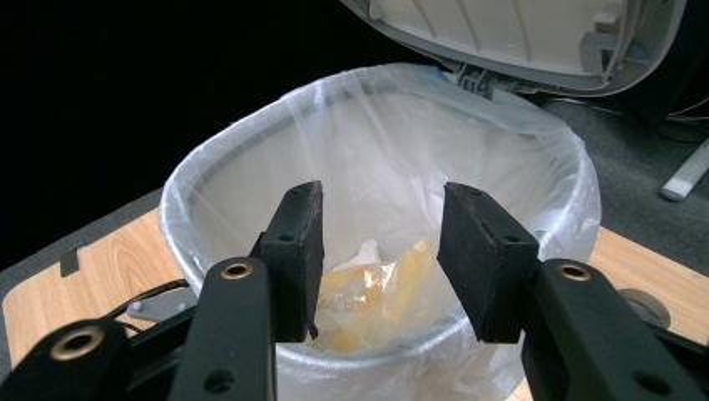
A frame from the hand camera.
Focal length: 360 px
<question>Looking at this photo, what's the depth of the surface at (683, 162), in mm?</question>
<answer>1390 millimetres.</answer>
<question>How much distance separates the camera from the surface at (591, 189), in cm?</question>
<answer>17.0 centimetres.</answer>
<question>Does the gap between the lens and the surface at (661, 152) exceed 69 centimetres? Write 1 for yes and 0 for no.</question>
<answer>1</answer>
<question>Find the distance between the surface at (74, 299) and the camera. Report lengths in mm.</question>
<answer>448 millimetres.</answer>
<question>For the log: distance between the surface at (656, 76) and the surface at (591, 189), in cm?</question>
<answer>157.9 centimetres.</answer>
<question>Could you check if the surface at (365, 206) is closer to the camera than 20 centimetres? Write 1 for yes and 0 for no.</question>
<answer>0</answer>
